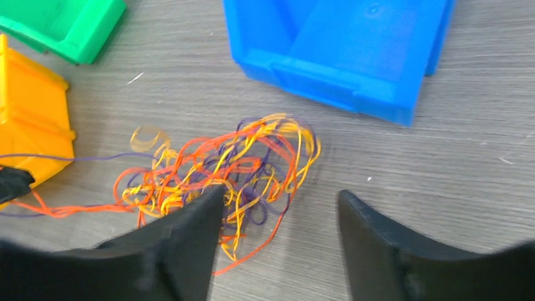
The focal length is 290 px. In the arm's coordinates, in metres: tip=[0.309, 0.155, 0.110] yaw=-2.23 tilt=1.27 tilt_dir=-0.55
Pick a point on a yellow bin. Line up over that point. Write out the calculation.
Yellow bin: pixel (36, 133)
Spot straight below the gripper: (322, 223)
Error right in the image: about -0.303 m
Error up in the image: about 0.104 m
Image right, in the arm's axes = (cos(yaw), sin(yaw)) = (cos(-2.23), sin(-2.23)) = (-0.612, -0.790)
Image up, in the arm's axes = (-sin(yaw), cos(yaw)) = (0.790, -0.612)
Move = error right * image right + error up * image up = -0.303 * (-0.612, -0.790) + 0.104 * (0.790, -0.612) = (0.268, 0.176) m
Goal = tip + move = (0.309, 0.155) + (0.268, 0.176) = (0.577, 0.331) m
Length of the move = sqrt(0.268^2 + 0.176^2) = 0.321 m
Lined up before the move (within 0.02 m)? 0.321 >= 0.02, so no
